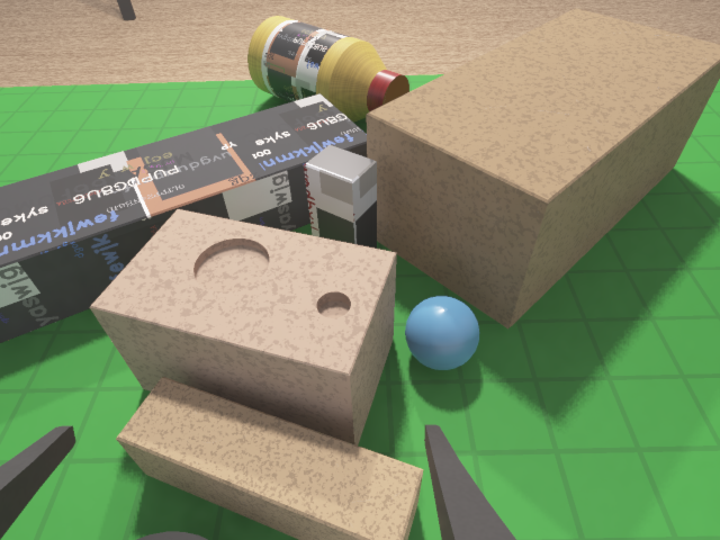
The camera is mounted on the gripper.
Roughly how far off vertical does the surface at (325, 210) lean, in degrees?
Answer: 0 degrees
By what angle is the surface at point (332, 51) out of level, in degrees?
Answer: 26 degrees
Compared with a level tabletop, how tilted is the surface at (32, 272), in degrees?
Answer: 90 degrees
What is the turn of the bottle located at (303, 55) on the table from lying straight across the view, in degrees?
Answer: 39 degrees
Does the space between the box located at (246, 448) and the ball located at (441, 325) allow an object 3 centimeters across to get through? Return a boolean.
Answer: true
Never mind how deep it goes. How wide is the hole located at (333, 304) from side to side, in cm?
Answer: 1 centimeter
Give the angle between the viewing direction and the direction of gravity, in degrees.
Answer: 44 degrees
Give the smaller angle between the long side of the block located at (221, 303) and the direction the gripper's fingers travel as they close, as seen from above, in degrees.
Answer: 18 degrees
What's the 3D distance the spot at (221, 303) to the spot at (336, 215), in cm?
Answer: 8 centimeters
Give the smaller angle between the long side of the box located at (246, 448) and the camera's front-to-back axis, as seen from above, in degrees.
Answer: 68 degrees
